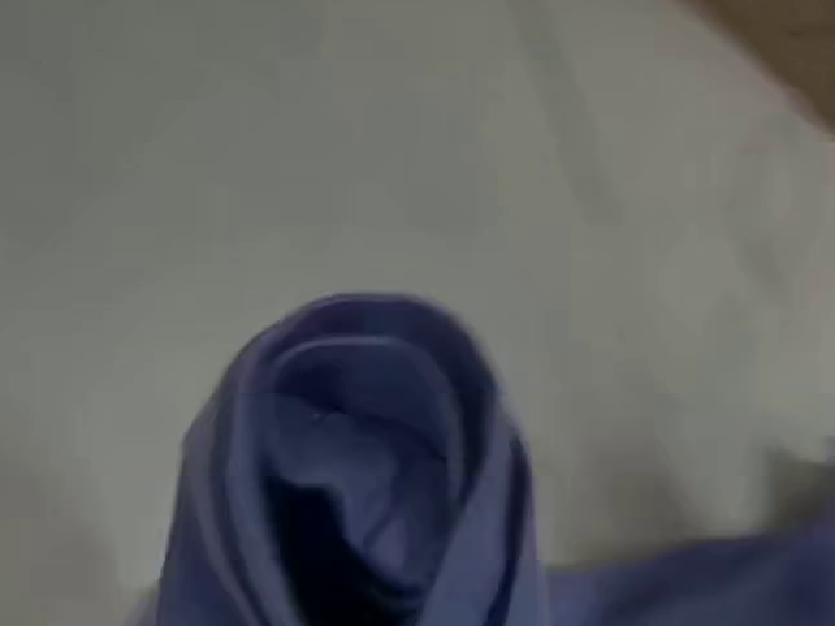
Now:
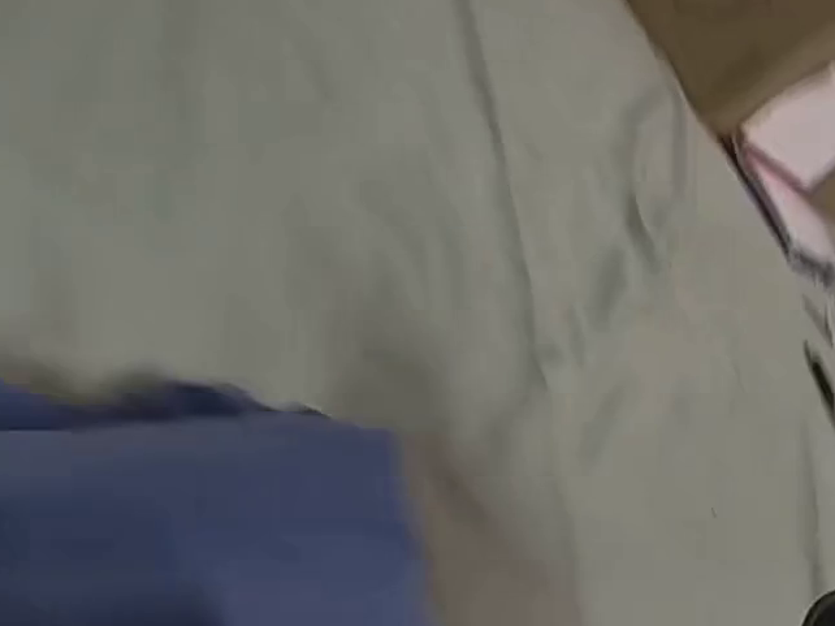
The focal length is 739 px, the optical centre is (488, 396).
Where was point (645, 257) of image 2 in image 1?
[772, 290]
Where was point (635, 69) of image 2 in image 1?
[749, 105]
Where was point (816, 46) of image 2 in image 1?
out of view
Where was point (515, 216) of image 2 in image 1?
[629, 288]
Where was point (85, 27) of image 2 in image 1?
[227, 228]
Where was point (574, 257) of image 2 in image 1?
[693, 310]
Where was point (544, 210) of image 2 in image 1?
[658, 275]
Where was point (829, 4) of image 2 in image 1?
out of view
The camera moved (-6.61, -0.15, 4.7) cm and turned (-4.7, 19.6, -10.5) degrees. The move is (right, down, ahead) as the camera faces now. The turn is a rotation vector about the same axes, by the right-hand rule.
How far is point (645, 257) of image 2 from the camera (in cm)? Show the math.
In image 1: (772, 290)
Lens distortion: too large to triangulate
Depth ≈ 48.1 cm
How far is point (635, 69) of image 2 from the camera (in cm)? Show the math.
In image 1: (749, 105)
Lens distortion: too large to triangulate
Depth ≈ 68.1 cm
